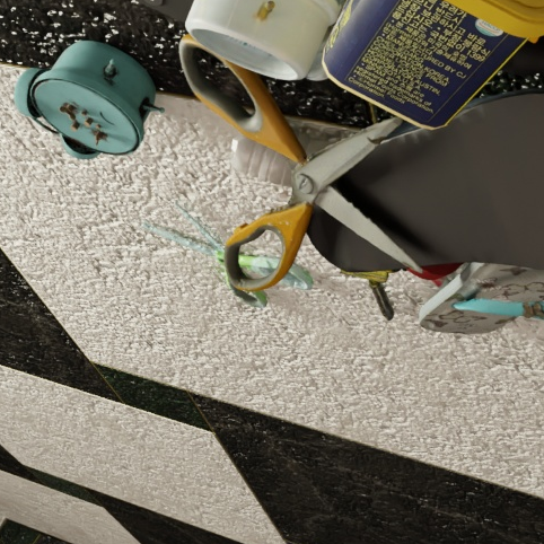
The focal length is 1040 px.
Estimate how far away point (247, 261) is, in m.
0.940
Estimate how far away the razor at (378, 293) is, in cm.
88.3
